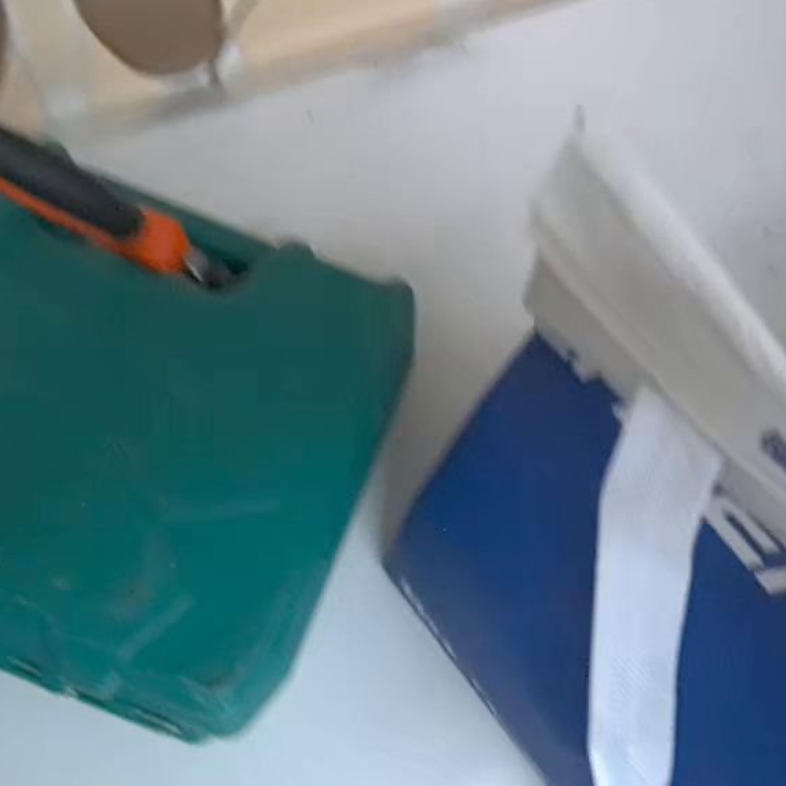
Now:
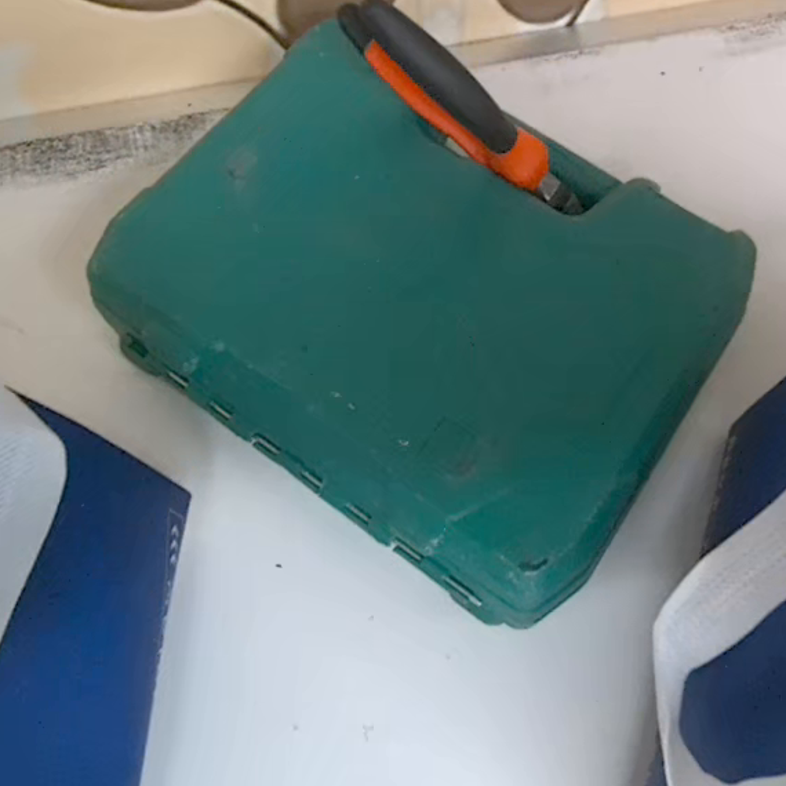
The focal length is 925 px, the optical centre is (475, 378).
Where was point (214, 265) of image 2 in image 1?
out of view
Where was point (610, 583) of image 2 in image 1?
[322, 662]
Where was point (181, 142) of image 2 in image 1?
out of view
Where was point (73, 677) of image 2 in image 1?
out of view
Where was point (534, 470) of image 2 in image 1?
[208, 578]
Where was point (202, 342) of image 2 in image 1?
out of view
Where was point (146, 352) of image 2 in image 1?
out of view
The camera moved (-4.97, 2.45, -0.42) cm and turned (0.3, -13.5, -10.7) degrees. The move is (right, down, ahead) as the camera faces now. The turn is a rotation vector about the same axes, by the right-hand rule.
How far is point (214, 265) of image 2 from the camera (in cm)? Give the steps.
Match in image 1: out of view, so can't triangulate
Estimated depth ≈ 38.4 cm
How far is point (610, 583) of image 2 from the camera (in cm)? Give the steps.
Match in image 1: (322, 662)
Lens distortion: small, but non-square pixels can throw off triangulation
Estimated depth ≈ 39.2 cm
